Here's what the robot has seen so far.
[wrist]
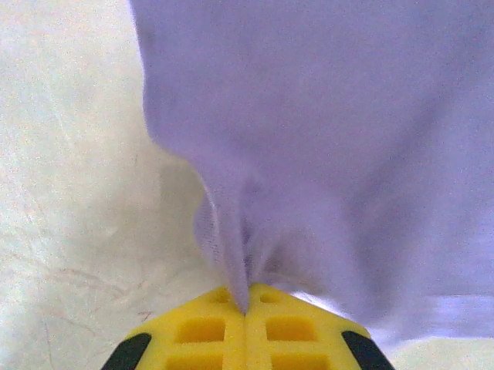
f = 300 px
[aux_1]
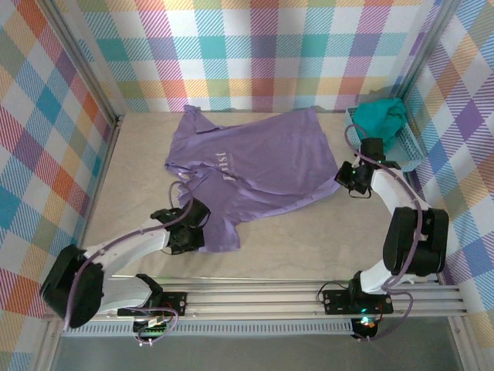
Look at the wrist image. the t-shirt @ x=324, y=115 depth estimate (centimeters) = 10.8
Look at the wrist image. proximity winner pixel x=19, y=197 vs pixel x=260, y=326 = pixel x=260, y=326
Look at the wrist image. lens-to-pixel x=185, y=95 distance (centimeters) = 10.3
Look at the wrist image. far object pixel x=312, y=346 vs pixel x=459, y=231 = pixel x=459, y=231
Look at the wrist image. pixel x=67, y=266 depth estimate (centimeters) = 11.4
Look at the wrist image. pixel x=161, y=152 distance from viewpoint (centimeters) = 10.6
